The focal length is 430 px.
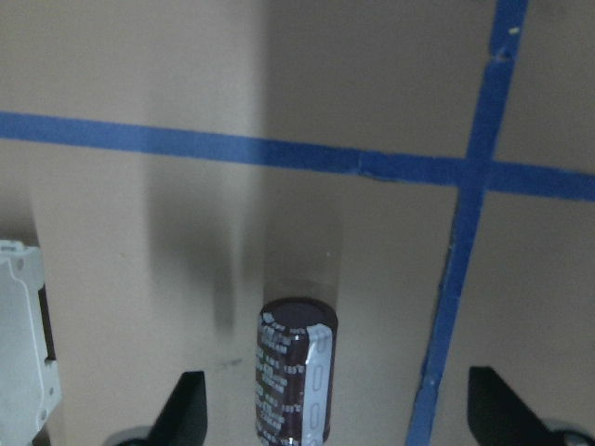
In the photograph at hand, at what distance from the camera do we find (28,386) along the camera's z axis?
168 millimetres

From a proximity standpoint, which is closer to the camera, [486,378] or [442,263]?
[486,378]

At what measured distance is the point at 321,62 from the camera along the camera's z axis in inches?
5.91

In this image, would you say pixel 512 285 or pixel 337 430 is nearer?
pixel 512 285

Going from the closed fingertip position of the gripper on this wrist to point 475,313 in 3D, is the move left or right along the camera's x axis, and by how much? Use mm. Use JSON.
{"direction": "right", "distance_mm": 59}

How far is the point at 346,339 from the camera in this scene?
0.596ft

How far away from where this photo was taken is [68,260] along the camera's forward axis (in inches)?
6.93

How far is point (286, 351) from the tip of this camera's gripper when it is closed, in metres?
0.025

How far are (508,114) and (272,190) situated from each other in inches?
3.51

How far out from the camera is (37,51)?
0.153m

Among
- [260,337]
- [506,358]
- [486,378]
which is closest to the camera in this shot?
[486,378]

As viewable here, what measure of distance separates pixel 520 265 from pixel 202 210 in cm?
12.7

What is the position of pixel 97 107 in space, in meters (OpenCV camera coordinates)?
(-0.075, -0.042, 0.158)

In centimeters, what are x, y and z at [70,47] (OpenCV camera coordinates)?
(-8.2, -6.2, 15.2)

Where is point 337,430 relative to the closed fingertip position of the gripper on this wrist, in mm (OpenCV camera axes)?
(4, 37, 35)

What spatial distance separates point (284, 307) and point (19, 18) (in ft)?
0.461

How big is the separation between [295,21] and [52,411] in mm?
200

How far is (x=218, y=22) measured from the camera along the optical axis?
0.148 metres

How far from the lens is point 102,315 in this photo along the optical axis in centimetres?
18.3

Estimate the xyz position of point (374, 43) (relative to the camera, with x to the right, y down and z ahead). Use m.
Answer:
(0.025, -0.062, 0.148)

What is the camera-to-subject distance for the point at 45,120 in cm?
16.0

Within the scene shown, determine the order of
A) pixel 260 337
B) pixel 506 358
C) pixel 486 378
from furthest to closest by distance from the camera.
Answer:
pixel 506 358
pixel 260 337
pixel 486 378

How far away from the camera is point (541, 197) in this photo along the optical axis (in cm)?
16.1

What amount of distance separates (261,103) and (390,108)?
0.046 metres

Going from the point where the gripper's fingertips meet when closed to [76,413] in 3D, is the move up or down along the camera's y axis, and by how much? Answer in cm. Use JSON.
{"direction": "down", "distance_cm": 3.0}

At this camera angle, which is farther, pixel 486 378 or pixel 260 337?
pixel 260 337

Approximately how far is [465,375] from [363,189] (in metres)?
0.094
